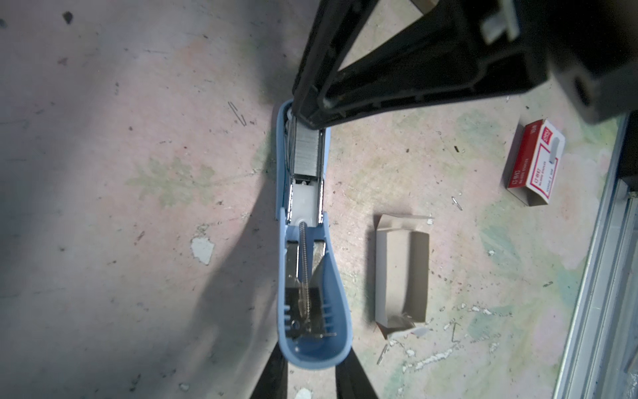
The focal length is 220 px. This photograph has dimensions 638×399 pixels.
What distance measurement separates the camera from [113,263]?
95 millimetres

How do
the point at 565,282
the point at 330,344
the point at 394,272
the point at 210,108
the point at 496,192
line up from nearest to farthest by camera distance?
1. the point at 330,344
2. the point at 210,108
3. the point at 394,272
4. the point at 496,192
5. the point at 565,282

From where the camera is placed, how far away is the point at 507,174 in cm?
17.1

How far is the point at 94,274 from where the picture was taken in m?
0.093

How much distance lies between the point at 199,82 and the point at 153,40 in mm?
23

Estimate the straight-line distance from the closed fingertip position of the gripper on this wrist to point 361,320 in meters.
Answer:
0.050

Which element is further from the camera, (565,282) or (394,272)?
(565,282)

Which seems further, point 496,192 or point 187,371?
point 496,192

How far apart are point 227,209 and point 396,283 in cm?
10.8

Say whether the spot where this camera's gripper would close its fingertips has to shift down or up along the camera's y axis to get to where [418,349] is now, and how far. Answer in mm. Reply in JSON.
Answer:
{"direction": "down", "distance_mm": 29}

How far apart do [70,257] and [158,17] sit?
4.02 inches

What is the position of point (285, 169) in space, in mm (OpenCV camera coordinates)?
(-13, -22, 110)

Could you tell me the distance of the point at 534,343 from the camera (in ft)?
0.606

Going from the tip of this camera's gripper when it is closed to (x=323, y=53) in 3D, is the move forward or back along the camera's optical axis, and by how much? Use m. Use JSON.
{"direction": "back", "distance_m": 0.026}

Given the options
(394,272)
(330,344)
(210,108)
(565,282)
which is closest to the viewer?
(330,344)

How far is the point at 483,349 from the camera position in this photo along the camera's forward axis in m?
0.166

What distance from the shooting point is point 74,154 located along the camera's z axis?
3.58 inches

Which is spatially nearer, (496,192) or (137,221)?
(137,221)

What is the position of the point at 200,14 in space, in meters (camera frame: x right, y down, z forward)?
(-0.051, -0.088, 0.104)

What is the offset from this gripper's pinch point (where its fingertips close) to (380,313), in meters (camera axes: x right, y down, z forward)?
(0.042, 0.001, 0.037)

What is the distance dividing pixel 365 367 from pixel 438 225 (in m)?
0.096

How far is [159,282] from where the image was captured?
101mm

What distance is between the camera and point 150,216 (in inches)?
3.91

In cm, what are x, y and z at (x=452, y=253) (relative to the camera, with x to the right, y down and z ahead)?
(9.8, 2.3, 15.5)

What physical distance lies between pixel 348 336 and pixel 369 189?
0.258 ft

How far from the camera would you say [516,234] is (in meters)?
0.175

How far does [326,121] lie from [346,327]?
3.01 inches
